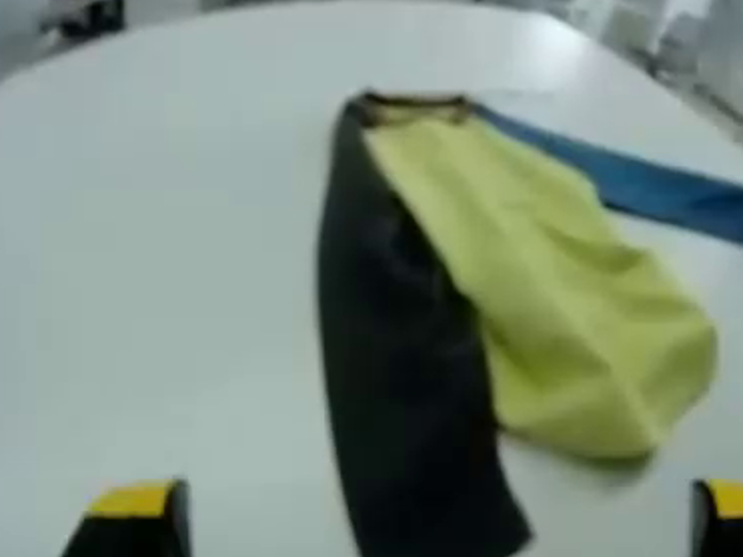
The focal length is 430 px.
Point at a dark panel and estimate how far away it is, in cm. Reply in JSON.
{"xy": [401, 379], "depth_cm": 24.6}
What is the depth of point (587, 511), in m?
0.220
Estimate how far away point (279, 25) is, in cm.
65.5
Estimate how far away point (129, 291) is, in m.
0.256
